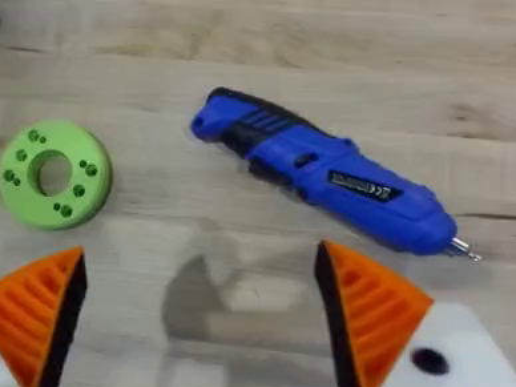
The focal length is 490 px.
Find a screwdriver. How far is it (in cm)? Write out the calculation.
Position in the image: (327, 169)
Edge pixels: (205, 103), (470, 249)
Size in pixels = sqrt((470 - 205)^2 + (249 - 103)^2) = 303 px
Real size ≈ 22.6 cm
Distance = focal length * real size / size in pixels = 490 * 22.6 / 303 = 36.5 cm
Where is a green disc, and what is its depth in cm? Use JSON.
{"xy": [55, 173], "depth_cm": 40.7}
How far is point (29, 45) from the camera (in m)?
0.423
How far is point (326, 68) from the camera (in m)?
0.390
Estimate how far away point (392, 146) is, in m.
0.378
